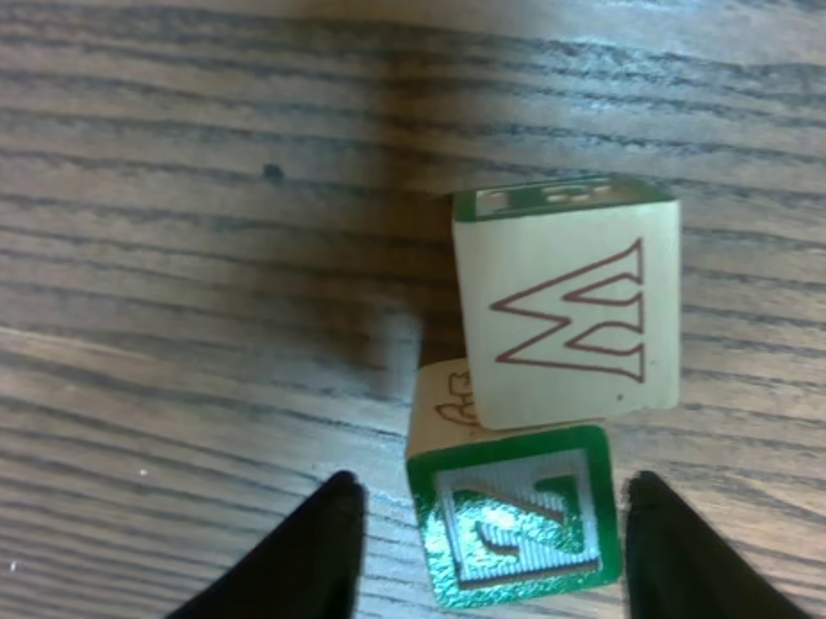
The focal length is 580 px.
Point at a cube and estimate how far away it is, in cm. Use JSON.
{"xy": [512, 487], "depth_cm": 8.6}
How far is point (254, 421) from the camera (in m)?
0.114
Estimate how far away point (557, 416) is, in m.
0.082
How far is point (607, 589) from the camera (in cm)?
13.1
